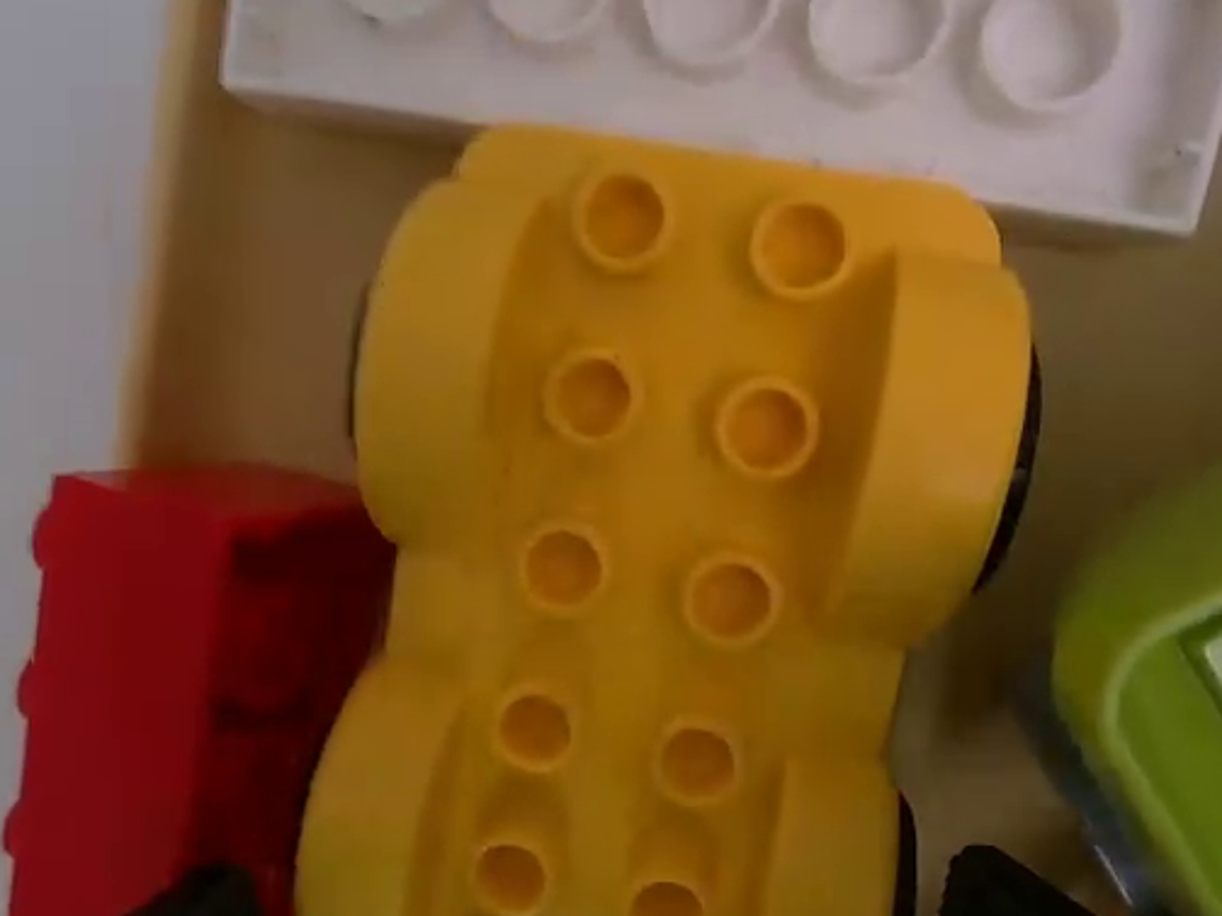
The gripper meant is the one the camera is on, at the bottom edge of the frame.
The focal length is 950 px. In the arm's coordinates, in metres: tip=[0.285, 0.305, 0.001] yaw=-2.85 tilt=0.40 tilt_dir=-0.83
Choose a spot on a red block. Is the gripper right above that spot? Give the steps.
Red block: pixel (115, 727)
Going straight down, the gripper lands at: (601, 907)
Offset right in the picture ≈ -0.047 m
Offset up in the picture ≈ 0.018 m
Picture right, in the arm's axes = (cos(yaw), sin(yaw)) = (cos(-2.85), sin(-2.85)) = (-0.958, -0.287)
Picture up, in the arm's axes = (-sin(yaw), cos(yaw)) = (0.287, -0.958)
Move = offset right * picture right + offset up * picture up = -0.047 * (-0.958, -0.287) + 0.018 * (0.287, -0.958) = (0.050, -0.004) m
New position = tip + move = (0.285, 0.305) + (0.050, -0.004) = (0.335, 0.301) m
Distance to move = sqrt(0.050^2 + (-0.004)^2) = 0.050 m
Lined up (within 0.02 m)? 0.050 >= 0.02, so no
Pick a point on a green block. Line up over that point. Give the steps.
Green block: pixel (1211, 577)
Going straight down, the gripper lands at: (601, 907)
Offset right in the picture ≈ 0.049 m
Offset up in the picture ≈ 0.034 m
Picture right, in the arm's axes = (cos(yaw), sin(yaw)) = (cos(-2.85), sin(-2.85)) = (-0.958, -0.287)
Picture up, in the arm's axes = (-sin(yaw), cos(yaw)) = (0.287, -0.958)
Move = offset right * picture right + offset up * picture up = 0.049 * (-0.958, -0.287) + 0.034 * (0.287, -0.958) = (-0.037, -0.047) m
New position = tip + move = (0.285, 0.305) + (-0.037, -0.047) = (0.248, 0.258) m
Distance to move = sqrt((-0.037)^2 + (-0.047)^2) = 0.060 m
Already lined up (within 0.02 m)? 0.060 >= 0.02, so no
